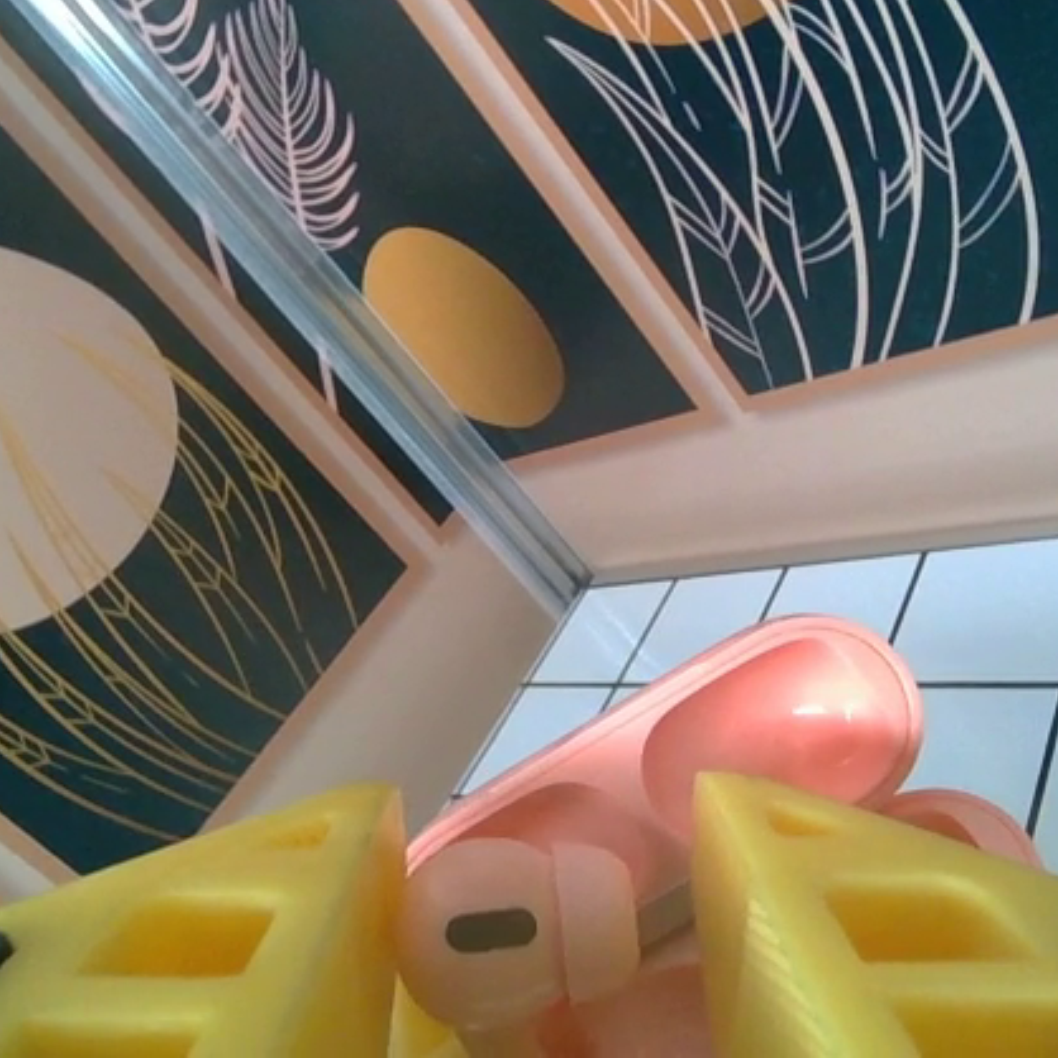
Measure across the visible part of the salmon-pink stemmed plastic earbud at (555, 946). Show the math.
Actual size: about 2.1 cm
Opposite edges: (401, 946), (639, 946)
Apparent size = 639 - 401 = 238 px
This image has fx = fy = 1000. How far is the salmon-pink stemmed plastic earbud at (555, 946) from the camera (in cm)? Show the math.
Distance from the camera = focal length * actual size / apparent size = 1000 * 2.1 / 238 = 8.8 cm
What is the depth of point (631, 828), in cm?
10.1
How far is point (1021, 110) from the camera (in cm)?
42.6
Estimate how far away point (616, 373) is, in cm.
68.0
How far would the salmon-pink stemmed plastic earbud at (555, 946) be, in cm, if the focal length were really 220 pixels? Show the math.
Distance from the camera = focal length * actual size / apparent size = 220 * 2.1 / 238 = 1.9 cm
